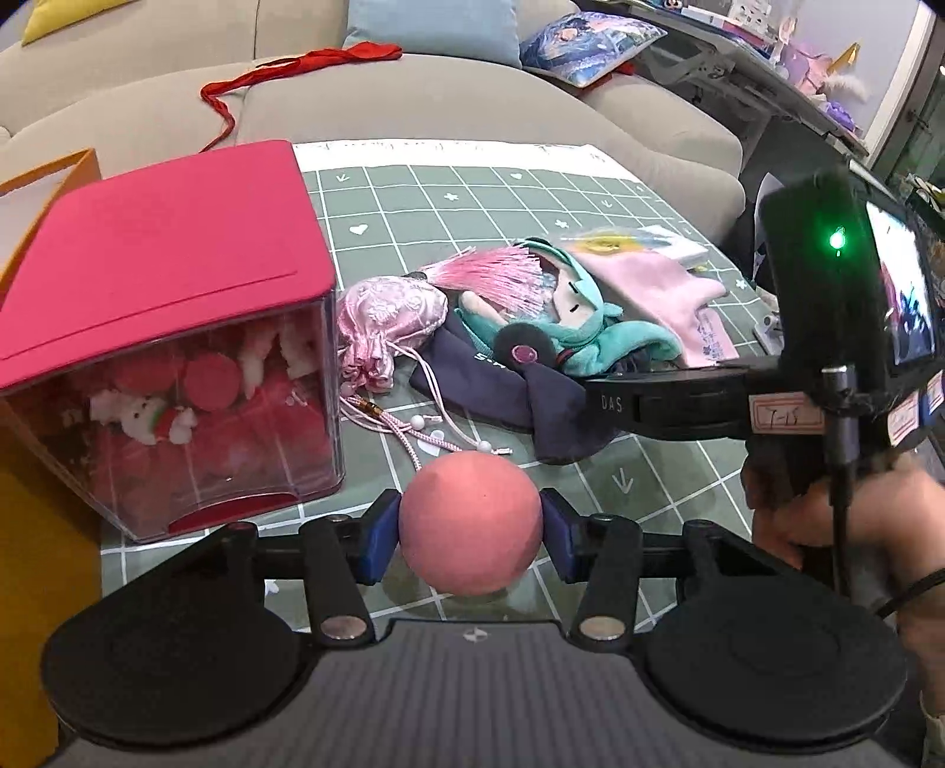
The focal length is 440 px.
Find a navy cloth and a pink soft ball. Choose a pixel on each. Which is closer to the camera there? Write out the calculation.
Navy cloth: pixel (546, 403), depth ≈ 21.0 cm
Pink soft ball: pixel (471, 510), depth ≈ 11.5 cm
Compare the depths: 11.5 < 21.0
Answer: pink soft ball
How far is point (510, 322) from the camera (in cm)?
23.4
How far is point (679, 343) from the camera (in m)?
0.266
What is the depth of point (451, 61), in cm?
72.1
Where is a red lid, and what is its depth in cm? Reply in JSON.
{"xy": [198, 241], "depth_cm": 10.6}
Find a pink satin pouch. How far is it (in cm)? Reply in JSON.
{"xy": [401, 310], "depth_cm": 22.1}
